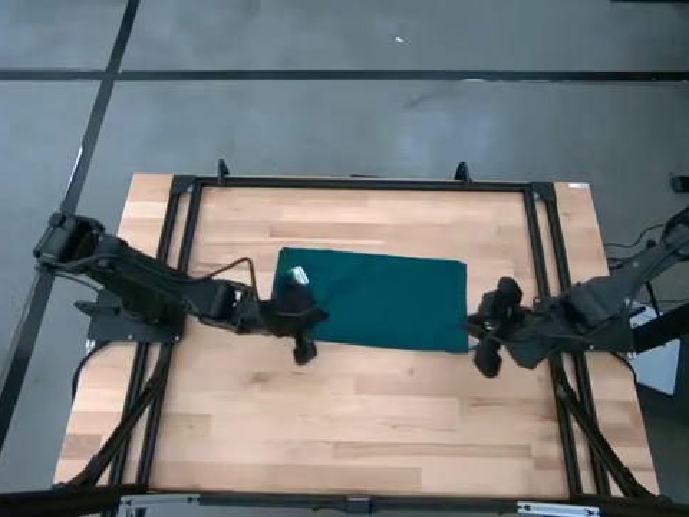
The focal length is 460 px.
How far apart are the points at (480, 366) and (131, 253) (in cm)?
59.6
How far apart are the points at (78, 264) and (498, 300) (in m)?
0.67
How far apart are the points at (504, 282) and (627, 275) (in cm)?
20.8
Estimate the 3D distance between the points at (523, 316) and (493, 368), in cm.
10.3
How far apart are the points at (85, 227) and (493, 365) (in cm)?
70.4
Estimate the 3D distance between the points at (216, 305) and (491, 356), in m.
0.48
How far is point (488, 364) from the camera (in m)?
0.78
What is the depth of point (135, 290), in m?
0.87
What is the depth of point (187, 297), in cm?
74.1
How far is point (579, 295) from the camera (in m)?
0.70
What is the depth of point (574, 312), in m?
0.71
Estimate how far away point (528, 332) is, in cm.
68.9
